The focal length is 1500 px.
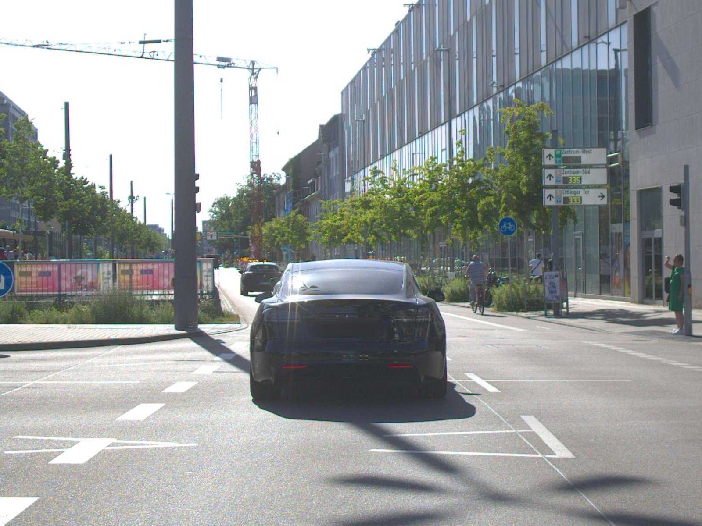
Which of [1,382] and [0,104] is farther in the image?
[0,104]

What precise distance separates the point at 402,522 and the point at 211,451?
322 centimetres

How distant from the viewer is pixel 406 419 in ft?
44.2

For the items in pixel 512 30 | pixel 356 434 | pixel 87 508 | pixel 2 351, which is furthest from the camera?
pixel 512 30

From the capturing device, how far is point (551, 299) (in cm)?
4667

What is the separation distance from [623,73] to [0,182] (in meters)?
21.0

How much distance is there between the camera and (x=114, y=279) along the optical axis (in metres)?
37.6

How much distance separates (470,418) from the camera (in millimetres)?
13580

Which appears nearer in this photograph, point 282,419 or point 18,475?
point 18,475

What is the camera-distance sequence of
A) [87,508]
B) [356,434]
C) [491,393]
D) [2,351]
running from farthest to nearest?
[2,351], [491,393], [356,434], [87,508]

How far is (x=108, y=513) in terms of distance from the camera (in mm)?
8606

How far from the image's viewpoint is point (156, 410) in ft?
47.0

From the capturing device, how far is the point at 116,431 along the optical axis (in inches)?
497

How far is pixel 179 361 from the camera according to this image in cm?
2188

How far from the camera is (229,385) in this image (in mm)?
17421

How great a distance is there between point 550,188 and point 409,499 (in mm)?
38043

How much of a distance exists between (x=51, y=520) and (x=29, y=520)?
0.45 ft

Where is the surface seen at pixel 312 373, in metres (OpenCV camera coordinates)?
(-0.36, 1.02, 13.97)

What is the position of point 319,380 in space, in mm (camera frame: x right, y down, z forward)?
(-300, 1105, 14231)

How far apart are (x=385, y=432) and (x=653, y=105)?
120ft

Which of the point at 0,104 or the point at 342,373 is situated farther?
the point at 0,104

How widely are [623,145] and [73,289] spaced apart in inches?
851

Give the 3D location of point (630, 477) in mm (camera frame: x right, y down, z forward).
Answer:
(1842, 1401, 9915)
